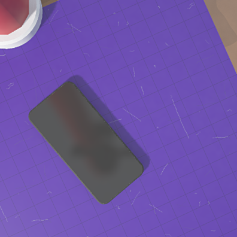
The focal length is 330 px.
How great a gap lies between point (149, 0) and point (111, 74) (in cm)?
10.3

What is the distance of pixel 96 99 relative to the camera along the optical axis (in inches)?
16.17

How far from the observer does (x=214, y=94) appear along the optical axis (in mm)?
417

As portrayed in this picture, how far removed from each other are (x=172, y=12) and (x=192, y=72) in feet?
0.259

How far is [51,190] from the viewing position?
1.328ft

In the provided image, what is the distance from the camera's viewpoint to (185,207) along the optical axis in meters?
0.411

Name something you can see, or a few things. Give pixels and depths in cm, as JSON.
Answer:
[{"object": "phone", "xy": [85, 142], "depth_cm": 40.0}]

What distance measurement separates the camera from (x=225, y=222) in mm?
412

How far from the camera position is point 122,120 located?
0.411 metres

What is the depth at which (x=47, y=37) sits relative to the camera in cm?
41.1

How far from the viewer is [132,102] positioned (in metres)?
0.412

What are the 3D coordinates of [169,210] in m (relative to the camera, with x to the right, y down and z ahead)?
(0.063, 0.113, 0.410)

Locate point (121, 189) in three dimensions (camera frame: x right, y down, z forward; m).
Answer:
(0.004, 0.086, 0.400)

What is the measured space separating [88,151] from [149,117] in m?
0.086
